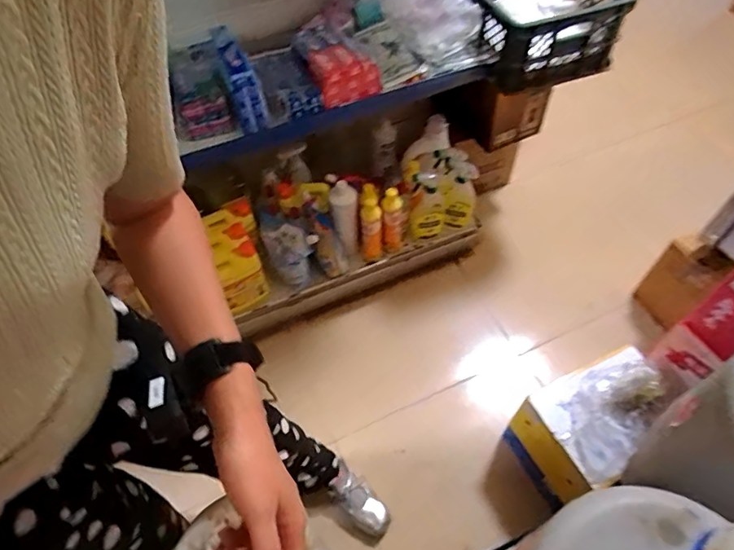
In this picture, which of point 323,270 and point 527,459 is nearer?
point 527,459

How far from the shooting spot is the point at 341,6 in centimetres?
113.2

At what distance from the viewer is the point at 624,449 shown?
1035 millimetres

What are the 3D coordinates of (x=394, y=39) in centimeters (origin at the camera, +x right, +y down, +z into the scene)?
(6.4, -54.5, 115.2)

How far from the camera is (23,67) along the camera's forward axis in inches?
8.98

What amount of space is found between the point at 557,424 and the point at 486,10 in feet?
3.04

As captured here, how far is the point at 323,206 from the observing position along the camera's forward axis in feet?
4.48

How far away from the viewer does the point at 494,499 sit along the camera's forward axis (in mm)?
1287

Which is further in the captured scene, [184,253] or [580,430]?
[580,430]

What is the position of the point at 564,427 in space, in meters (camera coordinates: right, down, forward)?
(0.428, 0.331, 1.072)

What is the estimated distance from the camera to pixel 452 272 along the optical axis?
170.1 cm

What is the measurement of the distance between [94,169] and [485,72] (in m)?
1.07

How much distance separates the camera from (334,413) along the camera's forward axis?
5.207ft

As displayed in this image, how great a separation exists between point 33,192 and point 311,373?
1383mm

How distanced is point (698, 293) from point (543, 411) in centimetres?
59.5

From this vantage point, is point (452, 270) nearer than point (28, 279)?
No

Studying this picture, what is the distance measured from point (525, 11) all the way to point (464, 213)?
0.53 metres

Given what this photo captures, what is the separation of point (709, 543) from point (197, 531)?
770mm

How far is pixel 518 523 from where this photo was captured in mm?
1213

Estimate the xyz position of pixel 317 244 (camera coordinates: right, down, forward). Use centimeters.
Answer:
(-13.2, -8.0, 131.8)

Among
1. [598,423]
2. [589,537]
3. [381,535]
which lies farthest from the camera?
[381,535]

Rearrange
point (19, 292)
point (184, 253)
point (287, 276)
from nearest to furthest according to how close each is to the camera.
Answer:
point (19, 292) < point (184, 253) < point (287, 276)

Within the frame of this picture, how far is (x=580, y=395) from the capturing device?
3.541 feet
